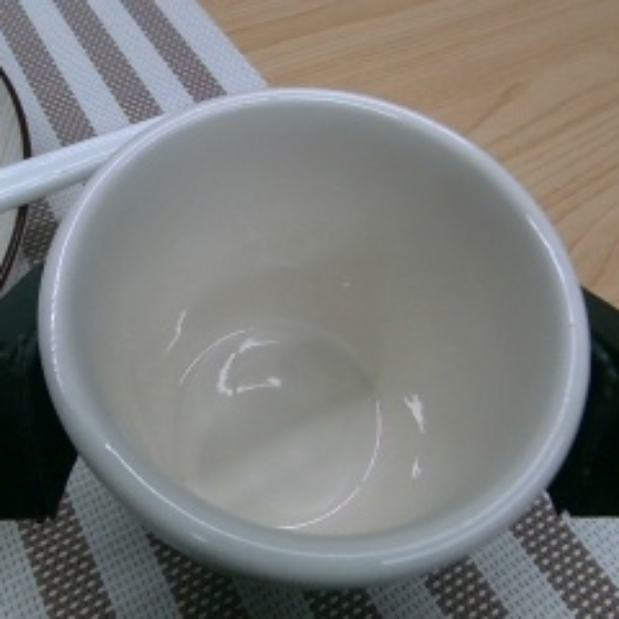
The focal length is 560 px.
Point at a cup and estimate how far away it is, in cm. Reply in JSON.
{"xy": [315, 339], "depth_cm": 11.1}
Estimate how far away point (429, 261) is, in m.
0.085
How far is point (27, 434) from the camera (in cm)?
7.1
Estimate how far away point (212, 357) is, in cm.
11.0
